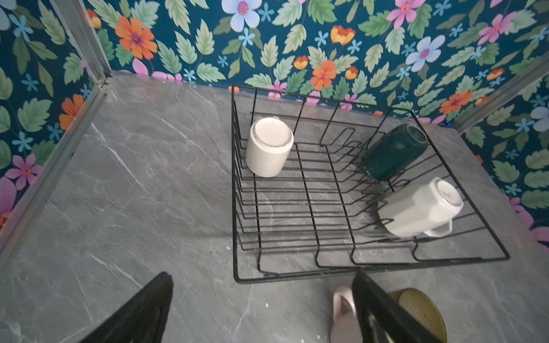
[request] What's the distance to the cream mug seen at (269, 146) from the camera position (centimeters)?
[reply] Around 33.7 cm.
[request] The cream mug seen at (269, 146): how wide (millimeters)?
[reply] About 80 mm.
